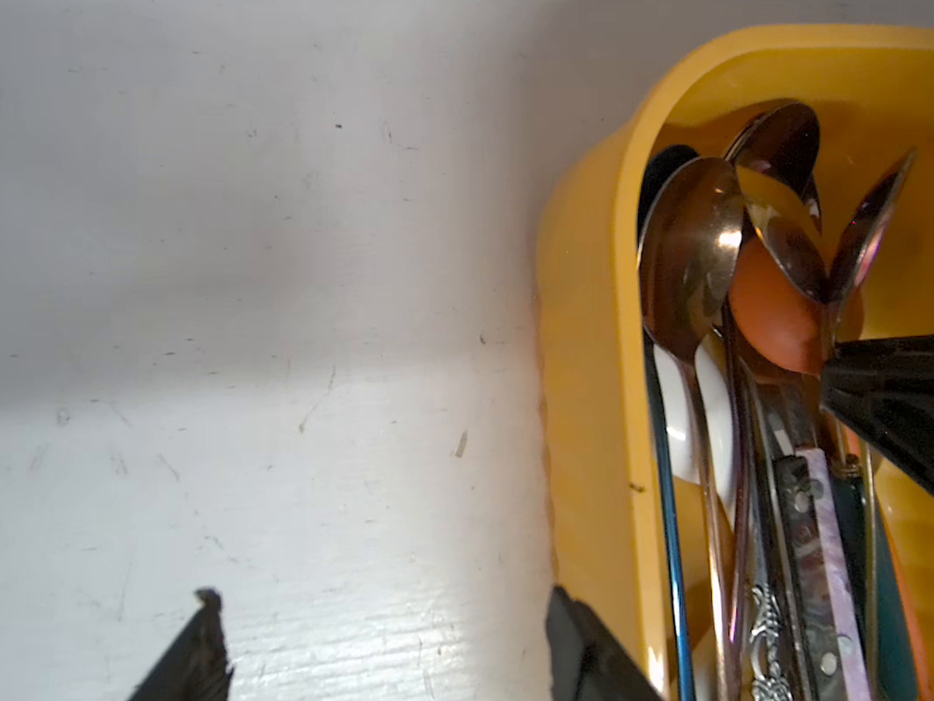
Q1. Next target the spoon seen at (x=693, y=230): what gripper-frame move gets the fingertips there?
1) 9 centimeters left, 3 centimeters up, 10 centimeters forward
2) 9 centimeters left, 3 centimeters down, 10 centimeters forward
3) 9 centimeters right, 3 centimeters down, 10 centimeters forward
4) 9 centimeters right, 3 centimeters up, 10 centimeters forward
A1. 4

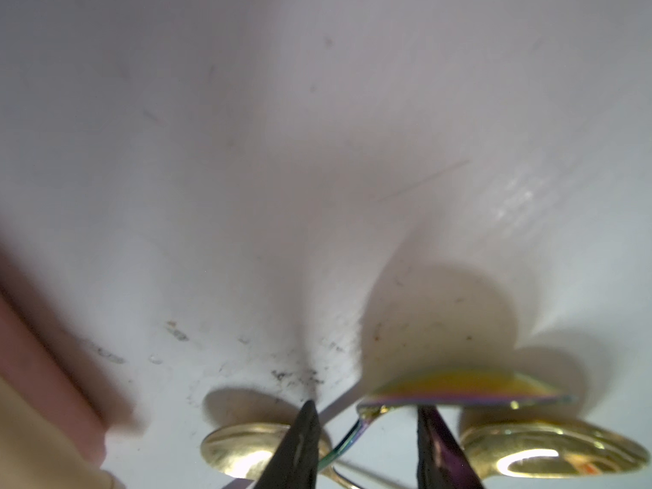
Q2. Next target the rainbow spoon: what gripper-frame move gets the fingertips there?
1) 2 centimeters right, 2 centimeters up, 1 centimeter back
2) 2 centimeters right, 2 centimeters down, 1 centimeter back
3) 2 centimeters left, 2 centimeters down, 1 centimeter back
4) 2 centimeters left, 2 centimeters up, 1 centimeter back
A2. 1

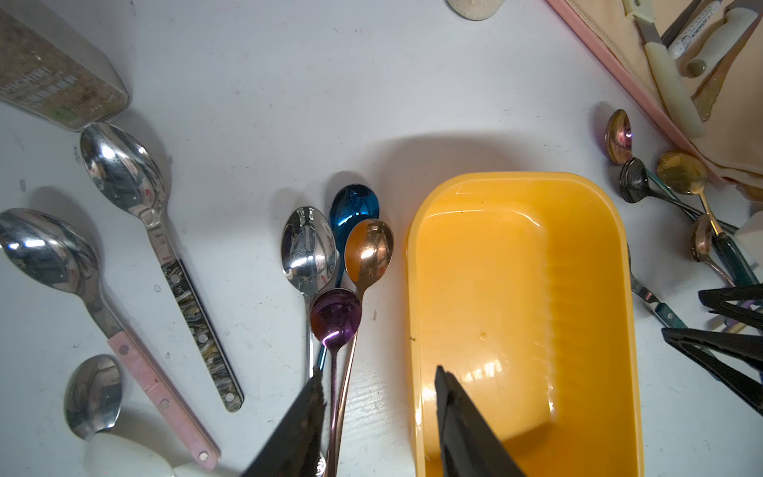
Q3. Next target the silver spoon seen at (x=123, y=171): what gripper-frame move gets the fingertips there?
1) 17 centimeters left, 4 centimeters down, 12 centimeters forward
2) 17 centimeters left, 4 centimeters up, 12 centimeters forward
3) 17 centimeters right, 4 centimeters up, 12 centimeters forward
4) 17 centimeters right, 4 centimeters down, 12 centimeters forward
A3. 2

